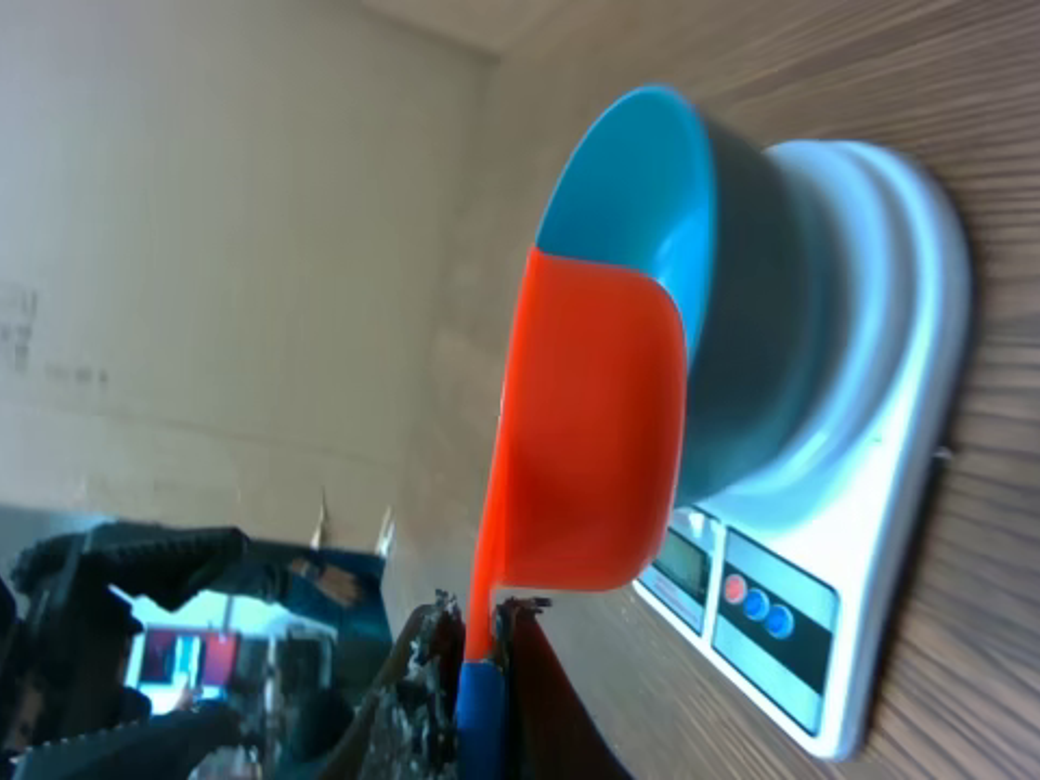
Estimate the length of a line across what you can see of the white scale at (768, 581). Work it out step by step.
Physical size: about 21.2 cm
Opposite edges: (741, 689), (883, 151)
Apparent size = sqrt((883 - 741)^2 + (689 - 151)^2) = 556 px
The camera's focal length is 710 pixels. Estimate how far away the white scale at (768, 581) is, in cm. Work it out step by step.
Depth = focal length * physical size / apparent size = 710 * 21.2 / 556 = 27.1 cm
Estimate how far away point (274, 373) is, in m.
1.02
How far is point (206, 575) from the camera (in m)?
0.38
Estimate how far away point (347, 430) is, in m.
1.07
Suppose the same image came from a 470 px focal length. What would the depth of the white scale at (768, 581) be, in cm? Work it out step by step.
Depth = focal length * physical size / apparent size = 470 * 21.2 / 556 = 17.9 cm
